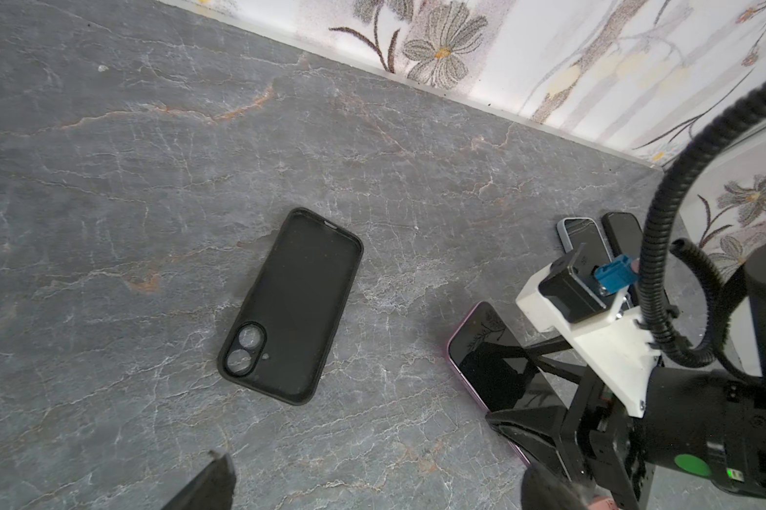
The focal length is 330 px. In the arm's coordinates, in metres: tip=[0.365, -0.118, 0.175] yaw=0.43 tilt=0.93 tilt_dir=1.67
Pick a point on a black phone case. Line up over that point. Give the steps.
Black phone case: at (297, 297)
Spot straight below the gripper: (281, 451)
Offset right in the image ≈ 0.001 m
Offset up in the image ≈ 0.110 m
Image right, in the arm's axes = (cos(yaw), sin(yaw)) = (cos(0.43), sin(0.43)) = (0.909, 0.417)
Image up, in the arm's axes = (-sin(yaw), cos(yaw)) = (-0.417, 0.909)
Move = offset right × image right + offset up × image up = 0.001 × (0.909, 0.417) + 0.110 × (-0.417, 0.909) = (-0.045, 0.100) m
Target = tip + move = (0.365, -0.118) + (-0.045, 0.100) = (0.320, -0.018) m
Distance to move = √((-0.045)² + 0.100²) = 0.110 m
Lined up before moving (within 0.02 m)? 0.110 ≥ 0.02, so no
